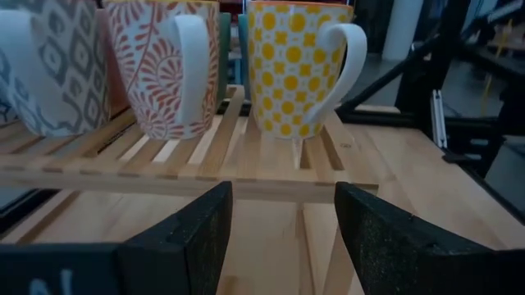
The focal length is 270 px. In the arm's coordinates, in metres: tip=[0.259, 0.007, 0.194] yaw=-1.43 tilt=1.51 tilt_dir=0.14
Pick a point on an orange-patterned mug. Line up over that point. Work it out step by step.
Orange-patterned mug: pixel (165, 31)
Spot straight below the gripper: (283, 257)
Offset right in the picture ≈ -0.079 m
Offset up in the picture ≈ 0.099 m
Picture right, in the arm's axes = (cos(yaw), sin(yaw)) = (cos(-1.43), sin(-1.43)) = (0.140, -0.990)
Picture up, in the arm's axes = (-sin(yaw), cos(yaw)) = (0.990, 0.140)
Move = offset right × picture right + offset up × picture up = -0.079 × (0.140, -0.990) + 0.099 × (0.990, 0.140) = (0.087, 0.092) m
New position = tip + move = (0.259, 0.007) + (0.087, 0.092) = (0.346, 0.099) m
Distance to move = √(0.087² + 0.092²) = 0.127 m
Lined up to begin with (within 0.02 m)? 0.127 ≥ 0.02, so no
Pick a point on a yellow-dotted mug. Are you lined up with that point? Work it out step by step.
Yellow-dotted mug: pixel (299, 31)
Spot straight below the gripper: (283, 257)
Offset right in the picture ≈ 0.011 m
Offset up in the picture ≈ 0.106 m
Picture right, in the arm's axes = (cos(yaw), sin(yaw)) = (cos(-1.43), sin(-1.43)) = (0.140, -0.990)
Picture up, in the arm's axes = (-sin(yaw), cos(yaw)) = (0.990, 0.140)
Move = offset right × picture right + offset up × picture up = 0.011 × (0.140, -0.990) + 0.106 × (0.990, 0.140) = (0.106, 0.004) m
New position = tip + move = (0.259, 0.007) + (0.106, 0.004) = (0.365, 0.011) m
Distance to move = √(0.106² + 0.004²) = 0.106 m
Lined up (within 0.02 m)? 0.106 ≥ 0.02, so no
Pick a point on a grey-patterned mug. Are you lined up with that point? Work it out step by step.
Grey-patterned mug: pixel (53, 70)
Spot straight below the gripper: (283, 257)
Offset right in the picture ≈ -0.168 m
Offset up in the picture ≈ 0.109 m
Picture right, in the arm's axes = (cos(yaw), sin(yaw)) = (cos(-1.43), sin(-1.43)) = (0.140, -0.990)
Picture up, in the arm's axes = (-sin(yaw), cos(yaw)) = (0.990, 0.140)
Move = offset right × picture right + offset up × picture up = -0.168 × (0.140, -0.990) + 0.109 × (0.990, 0.140) = (0.084, 0.182) m
New position = tip + move = (0.259, 0.007) + (0.084, 0.182) = (0.343, 0.189) m
Distance to move = √(0.084² + 0.182²) = 0.200 m
Lined up (within 0.02 m)? 0.200 ≥ 0.02, so no
